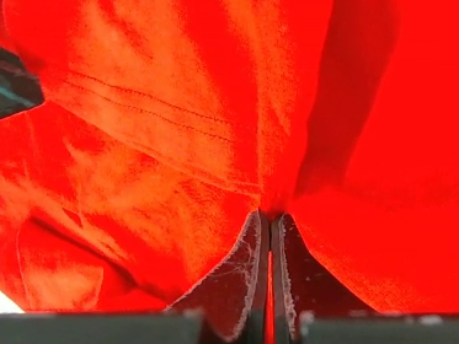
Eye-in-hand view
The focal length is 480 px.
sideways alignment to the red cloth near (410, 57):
3.7 centimeters to the right
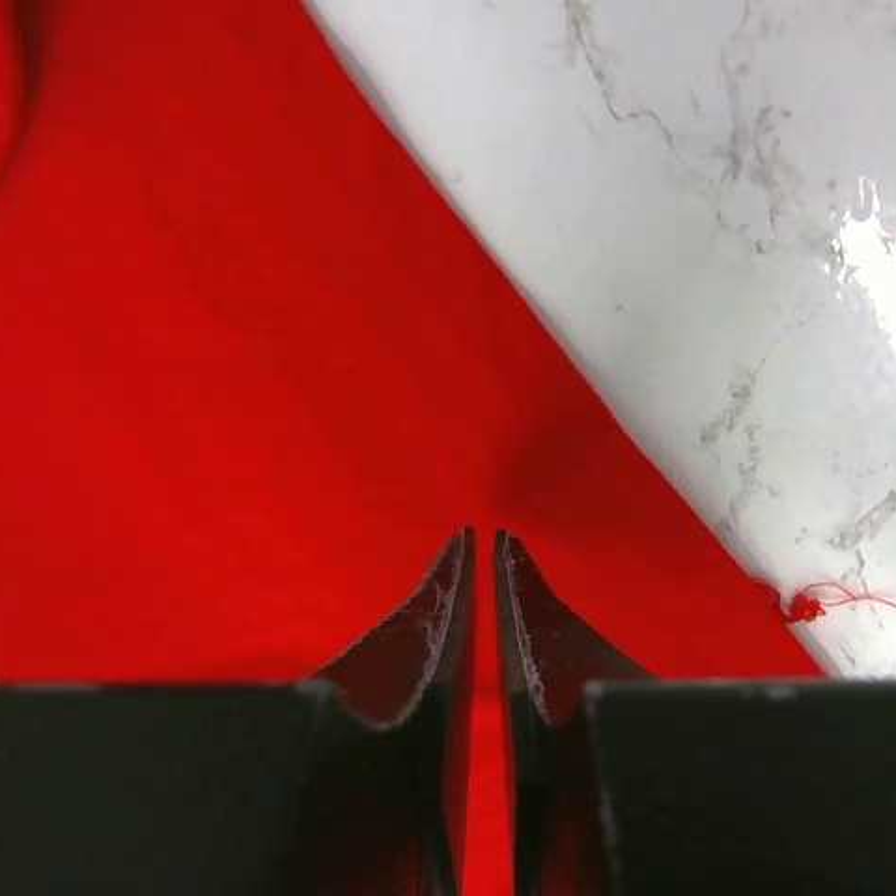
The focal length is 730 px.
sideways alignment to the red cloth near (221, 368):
6.1 centimeters to the left
